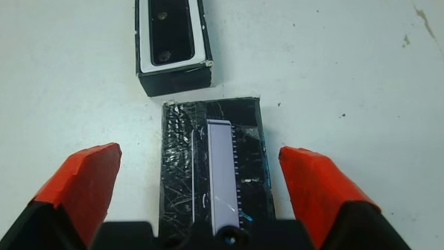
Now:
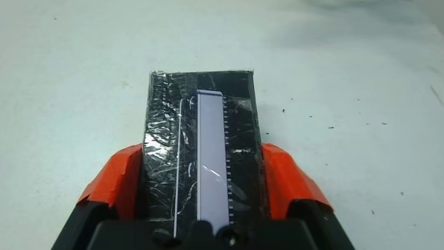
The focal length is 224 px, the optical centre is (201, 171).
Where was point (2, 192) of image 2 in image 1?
[58, 48]
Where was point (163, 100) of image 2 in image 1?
moved
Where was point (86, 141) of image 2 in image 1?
[99, 12]
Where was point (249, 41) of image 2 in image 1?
out of view
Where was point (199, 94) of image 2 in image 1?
moved
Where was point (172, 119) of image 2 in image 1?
moved
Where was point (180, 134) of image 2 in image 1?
moved
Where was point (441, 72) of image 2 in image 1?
out of view
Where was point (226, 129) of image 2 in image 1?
moved
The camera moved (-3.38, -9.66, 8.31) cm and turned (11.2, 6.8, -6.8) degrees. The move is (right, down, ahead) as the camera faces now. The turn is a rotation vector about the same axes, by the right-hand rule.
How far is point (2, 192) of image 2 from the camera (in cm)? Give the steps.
Same point in image 1: (58, 48)
Lens distortion: small
Without the rotation = (58, 48) rotated by (-11.2, -6.8, 6.8) degrees = (47, 76)
Shift in y = 76 - 192 = -116 px
Pixels from centre = 76 - 171 = -95 px
Depth = (focal length * move down - pixels from centre * move ahead) / shift = (224 * (-9.66) - (-95) * 8.31) / (-116) = (-2163.84 - (-789.45)) / (-116) = -1374.39 / (-116) = 11.8 cm
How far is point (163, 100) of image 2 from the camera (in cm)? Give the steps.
Same point in image 1: it moved, so can't triangulate
Depth: about 12.0 cm
